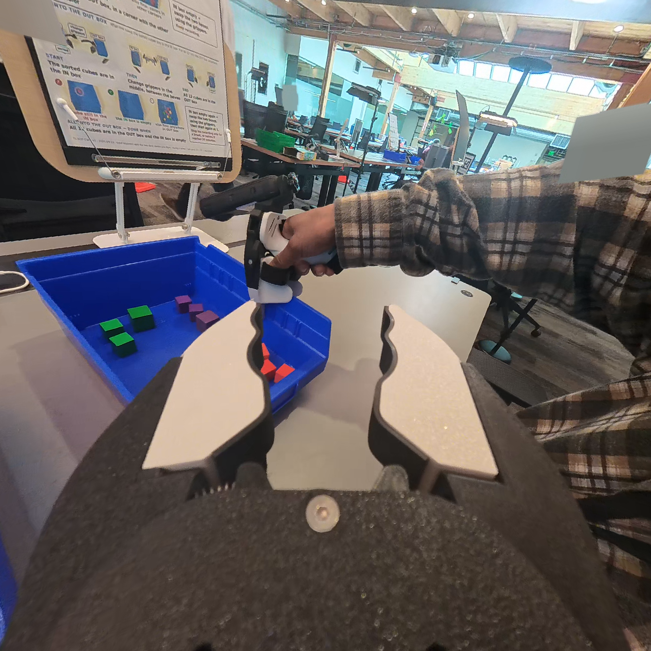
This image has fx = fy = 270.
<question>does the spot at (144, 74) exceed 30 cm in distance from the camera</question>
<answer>Yes.</answer>
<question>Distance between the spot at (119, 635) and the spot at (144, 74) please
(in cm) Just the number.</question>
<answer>62.4</answer>
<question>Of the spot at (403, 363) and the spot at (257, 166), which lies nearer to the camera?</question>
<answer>spot at (403, 363)</answer>
